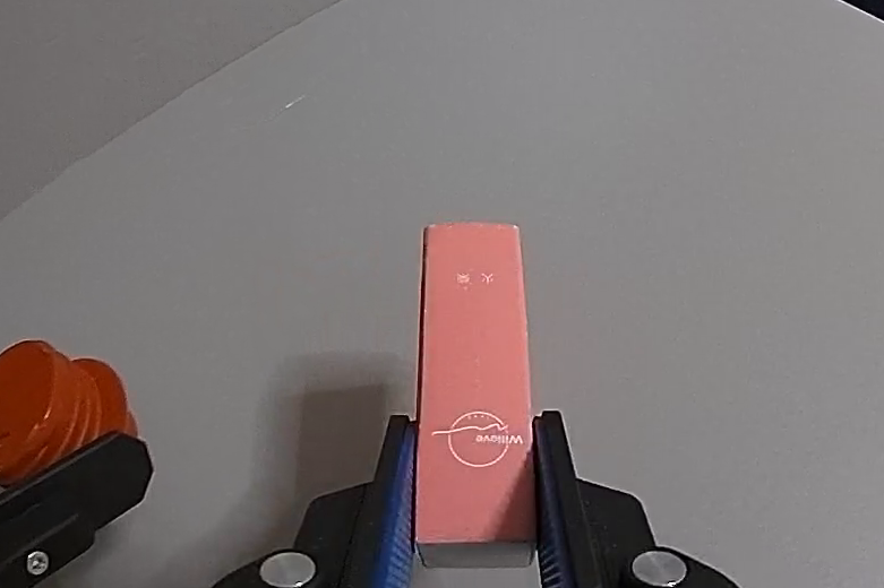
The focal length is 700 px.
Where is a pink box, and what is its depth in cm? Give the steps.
Position in the image: (474, 414)
Endpoints: (418, 394), (530, 394)
Size in pixels = 530 − 418 = 112 px
Real size ≈ 1.9 cm
Distance = focal length × real size / size in pixels = 700 × 1.9 / 112 = 11.9 cm
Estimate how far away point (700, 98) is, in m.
0.24
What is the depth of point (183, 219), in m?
0.26
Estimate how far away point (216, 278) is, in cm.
23.6
